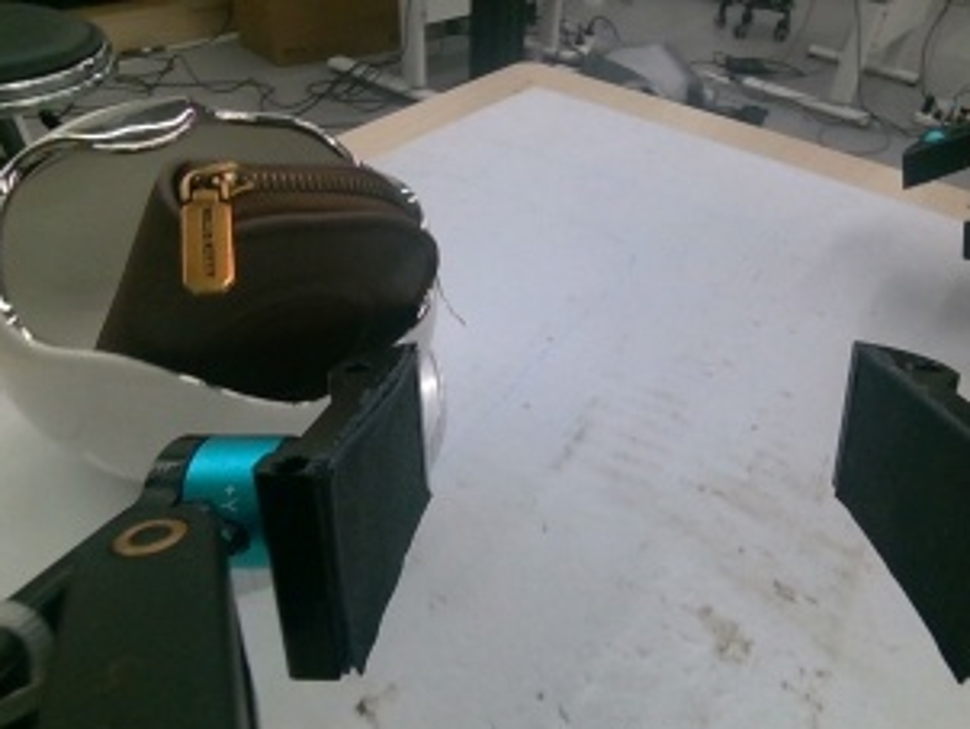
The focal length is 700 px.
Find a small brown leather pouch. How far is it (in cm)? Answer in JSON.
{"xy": [281, 271], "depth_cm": 17.8}
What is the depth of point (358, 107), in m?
2.07
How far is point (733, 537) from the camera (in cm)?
26.5
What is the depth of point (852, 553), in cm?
26.6
